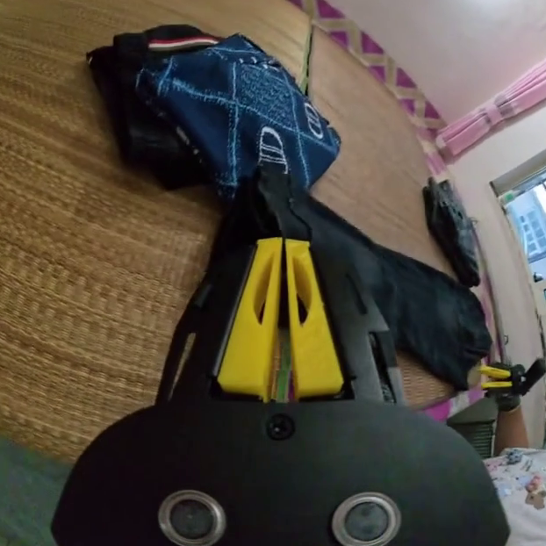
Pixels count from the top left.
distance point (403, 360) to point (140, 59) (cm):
60
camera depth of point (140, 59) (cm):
19
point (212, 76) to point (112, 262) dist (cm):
23
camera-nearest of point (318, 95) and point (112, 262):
point (112, 262)
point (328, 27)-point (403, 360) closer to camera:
point (403, 360)
